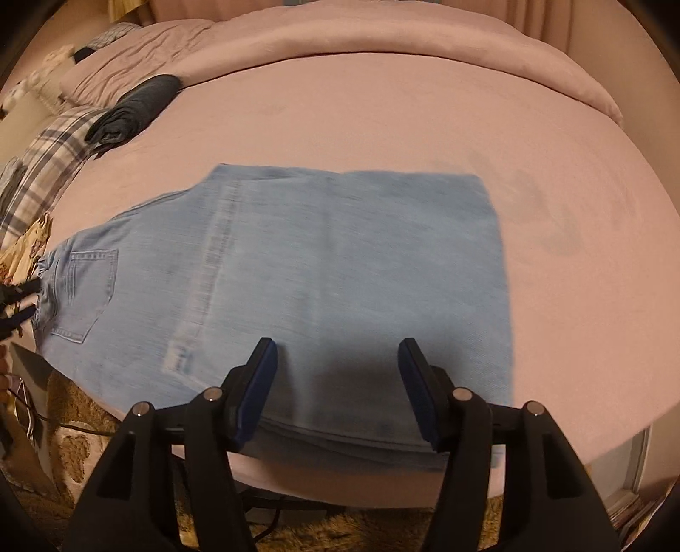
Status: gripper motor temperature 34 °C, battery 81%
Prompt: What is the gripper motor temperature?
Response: 34 °C

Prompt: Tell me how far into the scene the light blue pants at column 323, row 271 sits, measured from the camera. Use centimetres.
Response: 16.2

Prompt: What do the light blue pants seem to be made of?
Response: They seem to be made of denim.

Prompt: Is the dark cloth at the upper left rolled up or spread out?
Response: Rolled up

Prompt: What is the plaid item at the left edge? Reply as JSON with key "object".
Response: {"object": "plaid cushion or folded cloth"}

